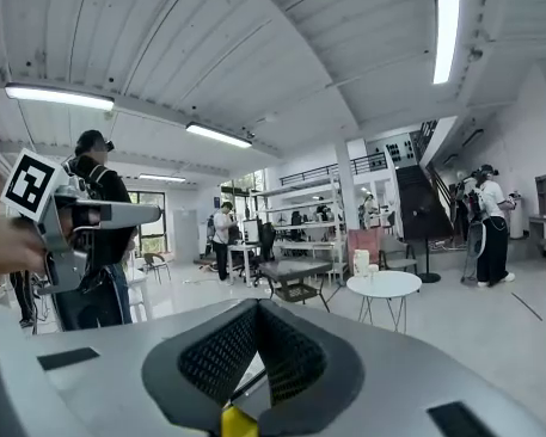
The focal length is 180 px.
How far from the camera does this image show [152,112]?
200.6 centimetres

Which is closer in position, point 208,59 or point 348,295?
point 208,59

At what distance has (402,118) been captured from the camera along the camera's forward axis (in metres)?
2.781

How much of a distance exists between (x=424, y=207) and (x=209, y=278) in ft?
14.538

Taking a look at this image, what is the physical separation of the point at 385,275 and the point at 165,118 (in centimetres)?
318.2

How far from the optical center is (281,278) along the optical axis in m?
1.664

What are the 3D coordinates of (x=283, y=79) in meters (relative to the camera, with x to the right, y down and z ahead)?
(0.169, -1.779, 1.990)

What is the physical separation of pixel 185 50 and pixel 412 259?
3.754 metres

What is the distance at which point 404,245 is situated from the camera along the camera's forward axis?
2383 mm

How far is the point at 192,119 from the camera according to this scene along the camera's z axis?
254.0 cm

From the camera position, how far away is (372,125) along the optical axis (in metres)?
3.138

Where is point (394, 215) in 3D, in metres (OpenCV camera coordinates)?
(3.332, -0.065, 4.546)

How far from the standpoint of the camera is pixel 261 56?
1.590m

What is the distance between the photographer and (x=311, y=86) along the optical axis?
2.150 meters

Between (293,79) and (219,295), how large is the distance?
11.572 ft

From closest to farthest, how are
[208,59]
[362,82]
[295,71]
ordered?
1. [208,59]
2. [295,71]
3. [362,82]

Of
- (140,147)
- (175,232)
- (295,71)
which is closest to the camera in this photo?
(295,71)

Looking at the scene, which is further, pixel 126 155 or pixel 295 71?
pixel 126 155

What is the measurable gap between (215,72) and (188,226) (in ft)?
16.105

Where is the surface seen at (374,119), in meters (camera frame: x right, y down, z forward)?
(2.015, -1.896, 3.084)

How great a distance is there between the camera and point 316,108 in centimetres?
268.2

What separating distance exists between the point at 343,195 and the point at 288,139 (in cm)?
168.8
